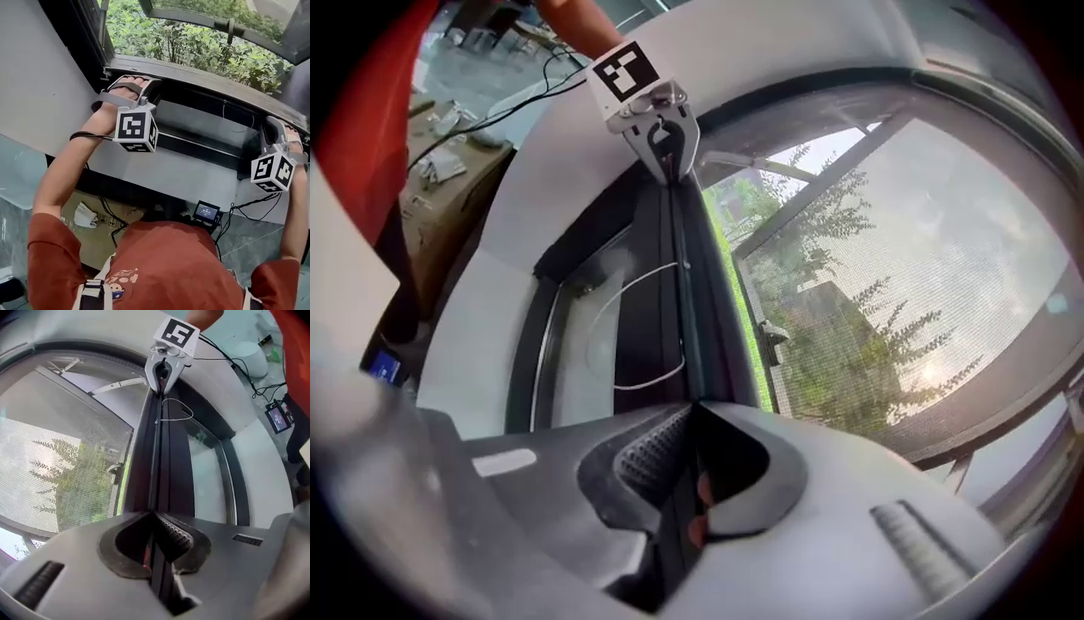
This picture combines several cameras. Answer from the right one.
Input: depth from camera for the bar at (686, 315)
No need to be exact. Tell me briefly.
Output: From the lens, the bar at (686, 315) is about 13cm away.
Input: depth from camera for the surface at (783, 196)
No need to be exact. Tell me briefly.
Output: From the lens, the surface at (783, 196) is about 47cm away.
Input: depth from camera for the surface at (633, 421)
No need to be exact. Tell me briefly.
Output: From the lens, the surface at (633, 421) is about 7cm away.
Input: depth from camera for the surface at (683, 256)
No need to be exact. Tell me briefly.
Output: From the lens, the surface at (683, 256) is about 15cm away.
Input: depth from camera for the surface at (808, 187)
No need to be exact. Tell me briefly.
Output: From the lens, the surface at (808, 187) is about 42cm away.
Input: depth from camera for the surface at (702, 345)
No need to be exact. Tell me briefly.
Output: From the lens, the surface at (702, 345) is about 12cm away.
